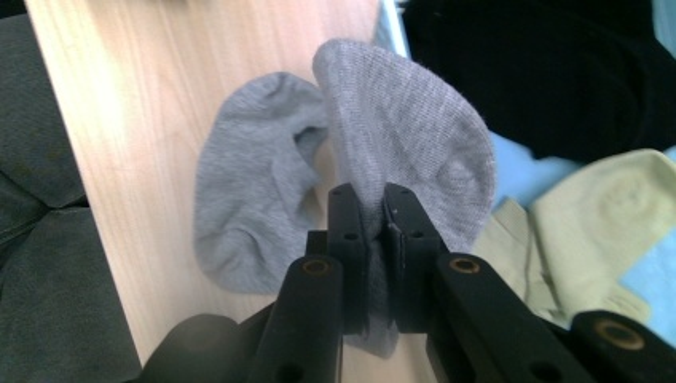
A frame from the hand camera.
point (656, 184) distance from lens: 227 millimeters
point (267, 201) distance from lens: 226 millimeters
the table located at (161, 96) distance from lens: 228 millimeters
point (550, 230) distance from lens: 226 millimeters
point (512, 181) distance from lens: 232 millimeters
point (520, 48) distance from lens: 219 millimeters
